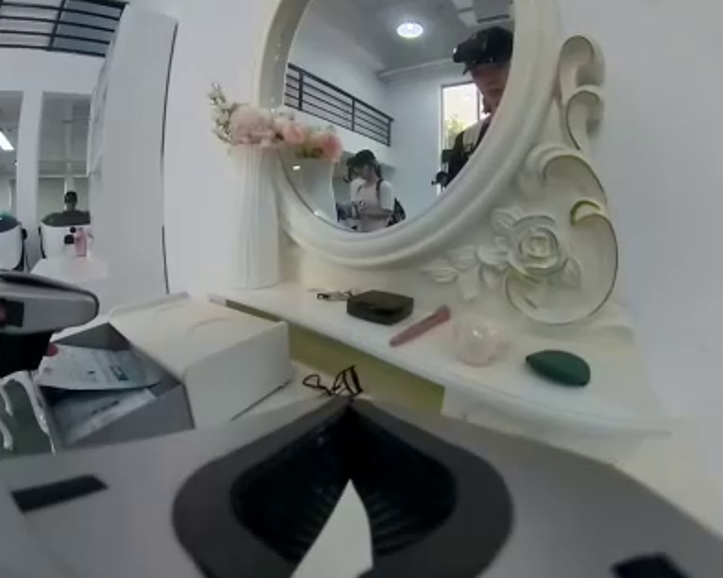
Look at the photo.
**Could you estimate how far the spot at 574,277 is from the camera?
a) 5.1 inches b) 9.4 inches c) 2.8 inches**
b) 9.4 inches

**Which sits in front relative to the camera, the spot at 312,377 or the spot at 128,277?
a) the spot at 128,277 b) the spot at 312,377**
b) the spot at 312,377

**Looking at this photo, what's the depth of the spot at 343,355?
a) 6.6 inches b) 13.4 inches c) 3.3 inches**
b) 13.4 inches

**Distance of the spot at 128,277 relative to the spot at 574,277?
a) 34.7 inches b) 52.5 inches**
b) 52.5 inches

